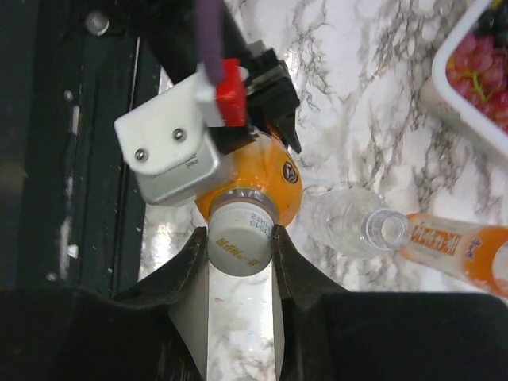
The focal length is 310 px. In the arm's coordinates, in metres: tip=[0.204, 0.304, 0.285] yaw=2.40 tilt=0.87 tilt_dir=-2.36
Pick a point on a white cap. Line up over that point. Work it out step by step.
White cap: pixel (240, 226)
Going straight down, the gripper lands at: (243, 233)
Gap right in the image ≈ -0.001 m
Gap up in the image ≈ 0.004 m
Image right, in the arm's axes = (cos(yaw), sin(yaw)) = (cos(2.40), sin(2.40)) = (-0.737, 0.675)
Image up, in the arm's axes = (-sin(yaw), cos(yaw)) = (-0.675, -0.737)
Move = gap right × image right + gap up × image up = -0.001 × (-0.737, 0.675) + 0.004 × (-0.675, -0.737) = (-0.002, -0.004) m
Goal = tip + move = (0.204, 0.304) + (-0.002, -0.004) = (0.202, 0.300) m
Length of the move = √((-0.002)² + (-0.004)²) = 0.004 m
Lined up already (within 0.02 m)? 0.004 < 0.02, so yes
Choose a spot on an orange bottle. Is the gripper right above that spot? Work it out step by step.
Orange bottle: pixel (470, 252)
Going straight down, the gripper lands at: (243, 233)
Gap right in the image ≈ 0.203 m
Gap up in the image ≈ -0.036 m
Image right, in the arm's axes = (cos(yaw), sin(yaw)) = (cos(2.40), sin(2.40)) = (-0.737, 0.675)
Image up, in the arm's axes = (-sin(yaw), cos(yaw)) = (-0.675, -0.737)
Move = gap right × image right + gap up × image up = 0.203 × (-0.737, 0.675) + (-0.036) × (-0.675, -0.737) = (-0.125, 0.164) m
Goal = tip + move = (0.204, 0.304) + (-0.125, 0.164) = (0.079, 0.468) m
Length of the move = √((-0.125)² + 0.164²) = 0.206 m
Lined up (within 0.02 m)? 0.206 ≥ 0.02, so no
